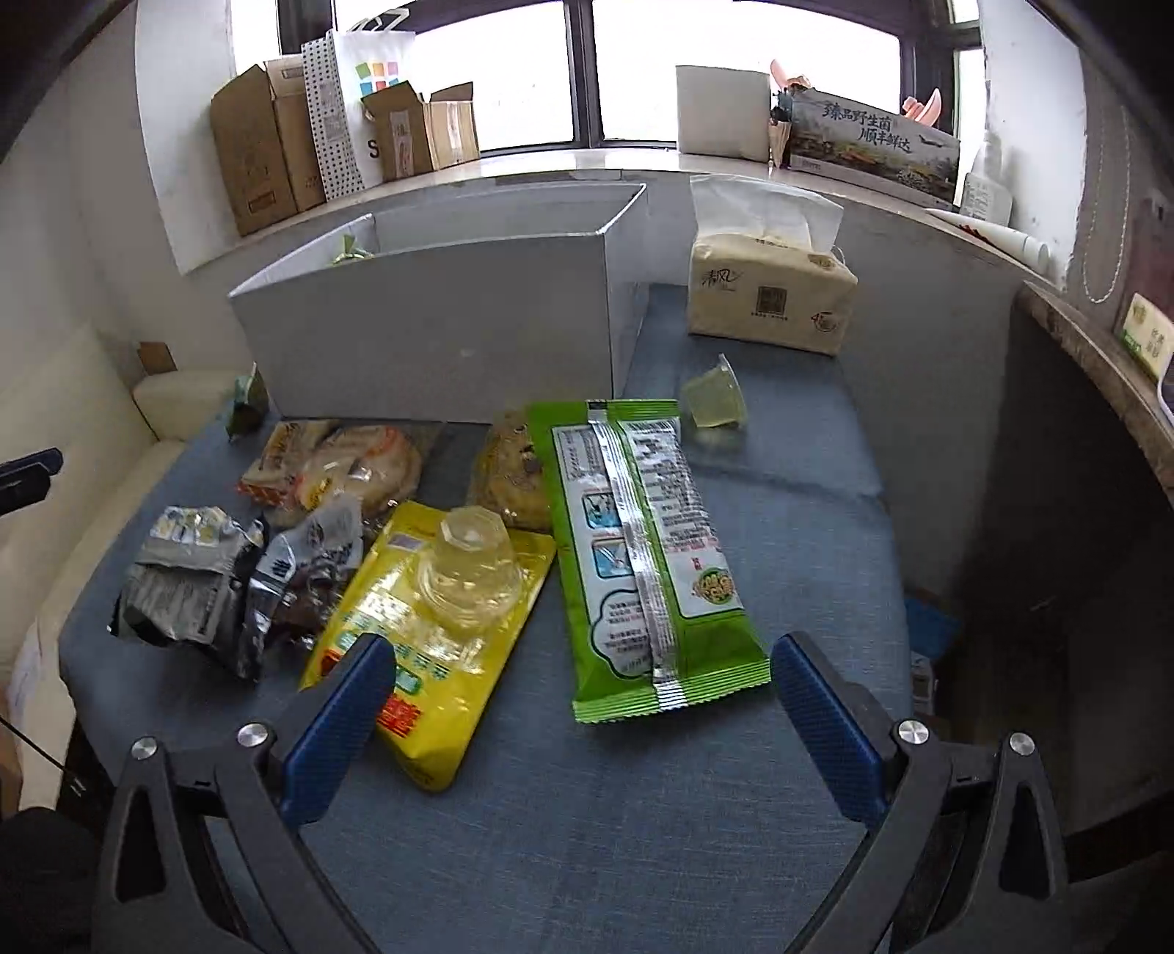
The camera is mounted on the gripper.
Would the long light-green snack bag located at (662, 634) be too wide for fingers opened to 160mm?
no

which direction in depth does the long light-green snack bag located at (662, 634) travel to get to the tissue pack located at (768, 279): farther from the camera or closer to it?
farther

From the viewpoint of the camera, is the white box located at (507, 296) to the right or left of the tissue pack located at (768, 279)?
left

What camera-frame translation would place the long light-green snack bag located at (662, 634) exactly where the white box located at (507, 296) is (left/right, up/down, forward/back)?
left 67mm, up 154mm, forward 52mm

